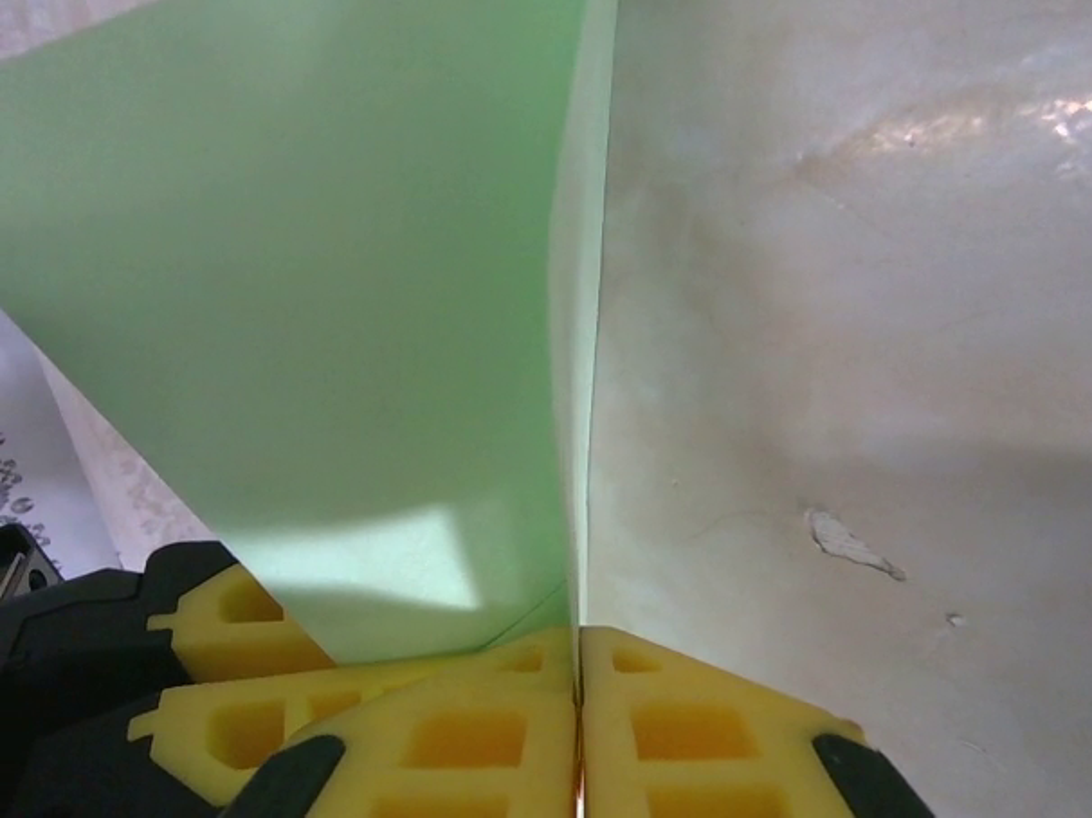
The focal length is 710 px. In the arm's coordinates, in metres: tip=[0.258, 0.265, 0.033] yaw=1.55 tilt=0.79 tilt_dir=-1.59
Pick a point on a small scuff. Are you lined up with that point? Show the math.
Small scuff: pixel (831, 534)
Going straight down, the gripper lands at: (690, 575)
Gap right in the picture ~ 0.020 m
Gap up in the picture ~ 0.018 m
Picture right, in the arm's axes = (cos(yaw), sin(yaw)) = (cos(1.55), sin(1.55)) = (0.021, 1.000)
Picture up, in the arm's axes = (-sin(yaw), cos(yaw)) = (-1.000, 0.021)
Move = gap right * picture right + gap up * picture up = 0.020 * (0.021, 1.000) + 0.018 * (-1.000, 0.021) = (-0.018, 0.020) m
Target = tip + move = (0.258, 0.265) + (-0.018, 0.020) = (0.240, 0.285) m
Length of the move = sqrt((-0.018)**2 + 0.020**2) = 0.027 m
Lined up (within 0.02 m)? 0.027 >= 0.02, so no
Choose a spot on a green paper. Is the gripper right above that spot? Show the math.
Green paper: pixel (278, 179)
Going straight down, the gripper lands at: (690, 575)
Gap right in the picture ~ -0.025 m
Gap up in the picture ~ 0.060 m
Picture right, in the arm's axes = (cos(yaw), sin(yaw)) = (cos(1.55), sin(1.55)) = (0.021, 1.000)
Picture up, in the arm's axes = (-sin(yaw), cos(yaw)) = (-1.000, 0.021)
Move = gap right * picture right + gap up * picture up = -0.025 * (0.021, 1.000) + 0.060 * (-1.000, 0.021) = (-0.061, -0.024) m
Target = tip + move = (0.258, 0.265) + (-0.061, -0.024) = (0.197, 0.241) m
Length of the move = sqrt((-0.061)**2 + (-0.024)**2) = 0.066 m
Lined up (within 0.02 m)? 0.066 >= 0.02, so no
